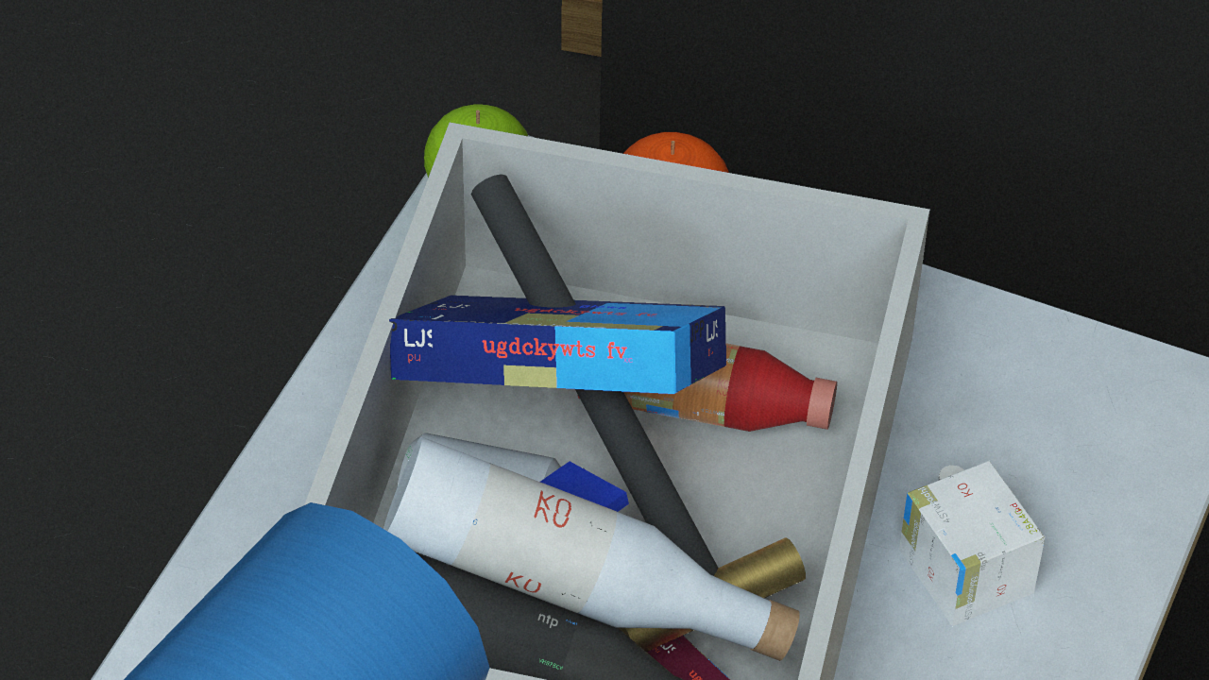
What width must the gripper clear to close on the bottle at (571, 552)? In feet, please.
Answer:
0.2 feet
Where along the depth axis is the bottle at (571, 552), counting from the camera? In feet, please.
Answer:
5.7 feet
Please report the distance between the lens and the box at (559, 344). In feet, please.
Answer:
6.0 feet
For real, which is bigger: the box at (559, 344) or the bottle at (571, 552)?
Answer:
the bottle
